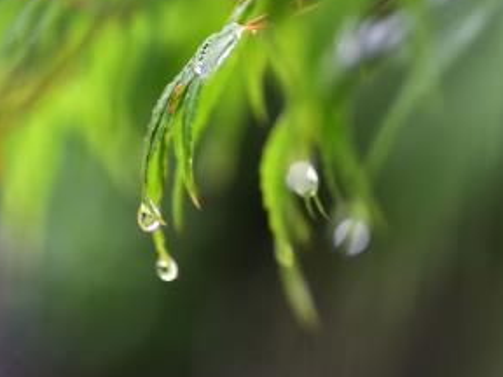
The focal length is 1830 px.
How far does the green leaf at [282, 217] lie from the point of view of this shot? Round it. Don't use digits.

thirty centimetres

